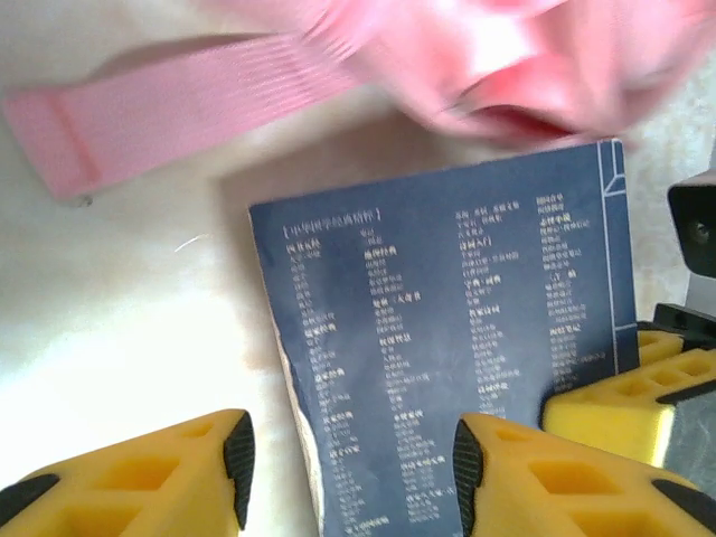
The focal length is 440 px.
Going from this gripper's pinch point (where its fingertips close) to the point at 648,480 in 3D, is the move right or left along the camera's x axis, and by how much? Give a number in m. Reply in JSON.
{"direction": "right", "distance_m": 0.043}

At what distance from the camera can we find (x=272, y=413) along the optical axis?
0.565 feet

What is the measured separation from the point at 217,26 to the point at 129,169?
0.176ft

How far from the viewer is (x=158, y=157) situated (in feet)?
0.43

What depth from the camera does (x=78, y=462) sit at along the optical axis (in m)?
0.07

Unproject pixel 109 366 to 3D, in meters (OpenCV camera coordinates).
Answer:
(-0.073, 0.028, 0.132)

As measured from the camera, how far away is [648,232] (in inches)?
16.80

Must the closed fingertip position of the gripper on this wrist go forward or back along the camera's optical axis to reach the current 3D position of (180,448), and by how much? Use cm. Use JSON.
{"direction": "back", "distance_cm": 2.1}

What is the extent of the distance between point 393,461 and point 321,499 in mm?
29

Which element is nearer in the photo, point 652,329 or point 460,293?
point 460,293

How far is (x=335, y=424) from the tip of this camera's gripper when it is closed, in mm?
62

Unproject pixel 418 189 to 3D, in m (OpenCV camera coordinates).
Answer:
(0.022, -0.027, 0.143)

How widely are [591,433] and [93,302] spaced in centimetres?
16.7

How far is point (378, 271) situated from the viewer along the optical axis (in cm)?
14.5

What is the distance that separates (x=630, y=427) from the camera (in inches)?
5.62

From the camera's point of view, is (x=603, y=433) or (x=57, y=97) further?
(x=603, y=433)

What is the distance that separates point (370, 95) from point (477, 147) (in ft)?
0.25

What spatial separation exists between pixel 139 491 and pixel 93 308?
8.2 centimetres

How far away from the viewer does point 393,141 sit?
19.2 cm

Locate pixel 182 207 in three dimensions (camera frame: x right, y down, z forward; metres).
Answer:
(-0.053, -0.020, 0.139)

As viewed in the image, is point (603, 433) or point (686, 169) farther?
point (686, 169)

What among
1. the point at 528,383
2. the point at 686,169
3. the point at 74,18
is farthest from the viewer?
the point at 686,169

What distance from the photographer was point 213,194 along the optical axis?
5.69 inches

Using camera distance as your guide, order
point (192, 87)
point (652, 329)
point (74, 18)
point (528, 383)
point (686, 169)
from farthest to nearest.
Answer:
point (686, 169) > point (652, 329) > point (528, 383) > point (192, 87) > point (74, 18)

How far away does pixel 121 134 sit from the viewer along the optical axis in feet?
0.41

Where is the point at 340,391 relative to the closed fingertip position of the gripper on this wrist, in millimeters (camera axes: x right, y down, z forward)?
(-4, 6, 57)

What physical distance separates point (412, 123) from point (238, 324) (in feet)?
0.38
